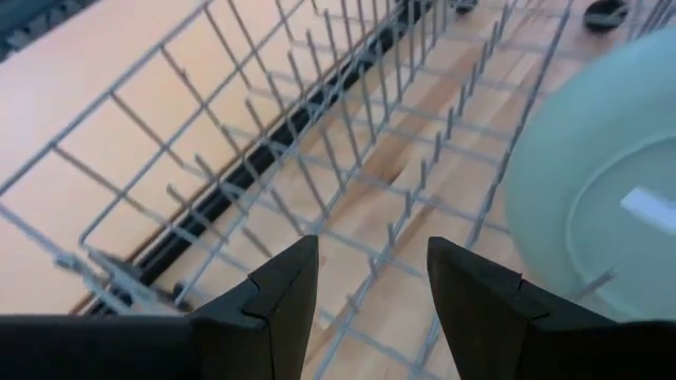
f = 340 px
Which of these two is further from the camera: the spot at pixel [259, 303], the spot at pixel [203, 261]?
The spot at pixel [203, 261]
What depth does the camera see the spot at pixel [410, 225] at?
Around 0.349 metres
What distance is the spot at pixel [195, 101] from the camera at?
Around 0.529 metres
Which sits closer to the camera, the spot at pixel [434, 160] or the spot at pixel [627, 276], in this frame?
The spot at pixel [627, 276]
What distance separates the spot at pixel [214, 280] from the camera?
Around 0.361 metres
